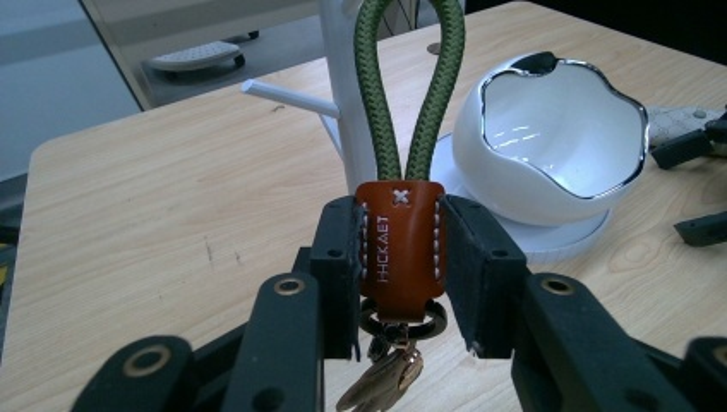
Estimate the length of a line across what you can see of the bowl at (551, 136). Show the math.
Actual size ≈ 12.0 cm
Edge pixels: (477, 84), (617, 200)
Size in pixels = √((617 − 477)² + (200 − 84)²) = 182 px
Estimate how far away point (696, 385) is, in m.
0.06
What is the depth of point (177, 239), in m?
0.32
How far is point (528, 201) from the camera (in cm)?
24.7
